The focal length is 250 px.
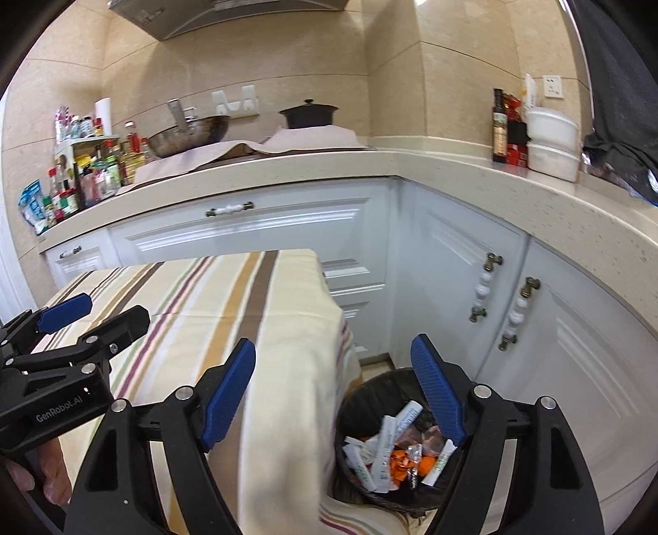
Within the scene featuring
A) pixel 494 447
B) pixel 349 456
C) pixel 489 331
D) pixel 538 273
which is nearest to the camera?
pixel 494 447

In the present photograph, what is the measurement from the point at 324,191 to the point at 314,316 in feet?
1.178

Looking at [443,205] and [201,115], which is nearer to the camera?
[443,205]

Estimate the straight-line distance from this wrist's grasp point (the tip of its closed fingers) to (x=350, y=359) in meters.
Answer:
0.269

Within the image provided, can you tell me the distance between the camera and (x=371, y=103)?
92.0 centimetres

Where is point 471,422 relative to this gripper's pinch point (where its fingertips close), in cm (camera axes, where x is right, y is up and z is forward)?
(4.4, -1.1, -6.6)

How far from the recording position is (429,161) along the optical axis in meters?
0.406

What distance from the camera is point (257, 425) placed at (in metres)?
0.185

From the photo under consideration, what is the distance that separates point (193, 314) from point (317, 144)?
519mm

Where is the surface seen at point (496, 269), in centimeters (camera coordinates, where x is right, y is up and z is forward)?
(24.1, 1.1, 31.6)

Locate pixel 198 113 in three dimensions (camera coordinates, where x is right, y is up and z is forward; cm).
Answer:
(-58.8, 71.5, 82.4)

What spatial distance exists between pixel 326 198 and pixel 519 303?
470 millimetres

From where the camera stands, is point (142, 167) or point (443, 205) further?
point (142, 167)

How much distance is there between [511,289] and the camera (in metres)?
0.291

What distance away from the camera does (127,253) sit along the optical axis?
1.778 feet

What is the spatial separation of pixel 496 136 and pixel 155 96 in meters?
1.369

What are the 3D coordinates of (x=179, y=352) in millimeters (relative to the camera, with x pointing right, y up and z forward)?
(-187, -92, 259)

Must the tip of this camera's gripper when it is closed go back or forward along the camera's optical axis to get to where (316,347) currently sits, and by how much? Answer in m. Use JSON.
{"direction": "forward", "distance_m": 0.141}

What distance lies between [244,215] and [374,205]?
32.1 centimetres

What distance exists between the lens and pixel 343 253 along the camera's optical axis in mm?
673

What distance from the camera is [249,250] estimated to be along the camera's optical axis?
0.614 meters

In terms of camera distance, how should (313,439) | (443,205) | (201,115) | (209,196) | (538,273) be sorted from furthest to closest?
1. (201,115)
2. (209,196)
3. (443,205)
4. (538,273)
5. (313,439)

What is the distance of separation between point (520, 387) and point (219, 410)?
391 mm

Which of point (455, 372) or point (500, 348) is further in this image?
point (500, 348)

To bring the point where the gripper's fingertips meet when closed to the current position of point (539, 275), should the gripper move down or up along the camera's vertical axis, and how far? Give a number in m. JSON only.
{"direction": "up", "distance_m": 0.037}

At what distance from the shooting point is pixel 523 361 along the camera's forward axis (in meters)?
0.270

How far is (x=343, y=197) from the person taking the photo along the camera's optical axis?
0.590 meters
